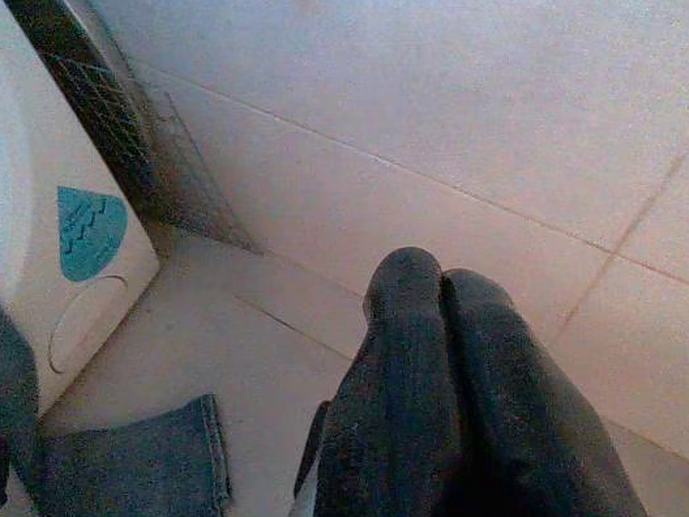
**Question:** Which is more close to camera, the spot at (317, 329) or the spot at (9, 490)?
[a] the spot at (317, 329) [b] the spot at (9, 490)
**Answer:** [b] the spot at (9, 490)

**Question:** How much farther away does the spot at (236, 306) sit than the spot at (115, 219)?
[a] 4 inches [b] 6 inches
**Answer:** [b] 6 inches

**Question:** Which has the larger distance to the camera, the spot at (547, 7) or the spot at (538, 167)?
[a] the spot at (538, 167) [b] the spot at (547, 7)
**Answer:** [a] the spot at (538, 167)

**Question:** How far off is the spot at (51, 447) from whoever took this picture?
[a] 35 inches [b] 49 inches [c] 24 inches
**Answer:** [c] 24 inches

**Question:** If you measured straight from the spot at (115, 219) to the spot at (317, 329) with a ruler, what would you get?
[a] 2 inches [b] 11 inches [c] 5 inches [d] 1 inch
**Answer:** [b] 11 inches

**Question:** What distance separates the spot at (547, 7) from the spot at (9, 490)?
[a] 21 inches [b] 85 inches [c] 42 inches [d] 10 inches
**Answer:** [a] 21 inches

